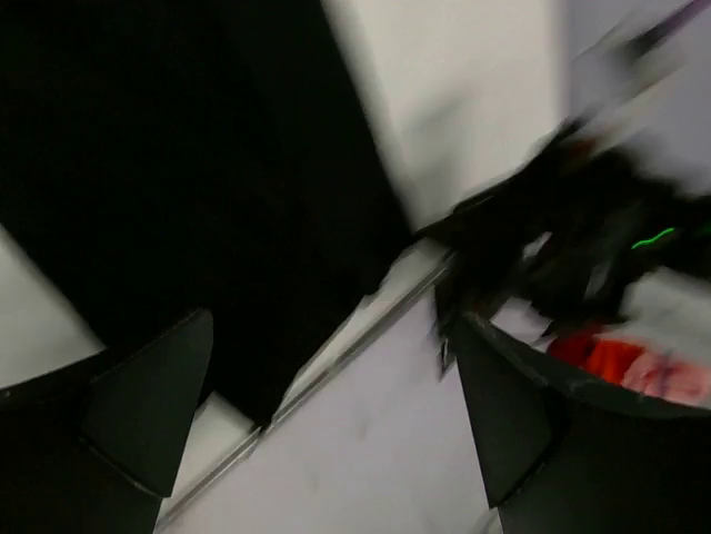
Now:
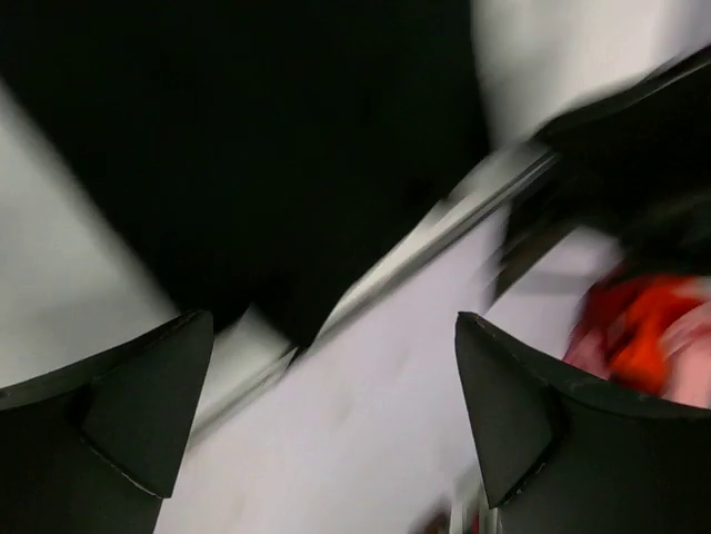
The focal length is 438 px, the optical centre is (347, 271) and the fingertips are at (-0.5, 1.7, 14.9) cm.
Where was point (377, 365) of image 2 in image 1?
[340, 435]
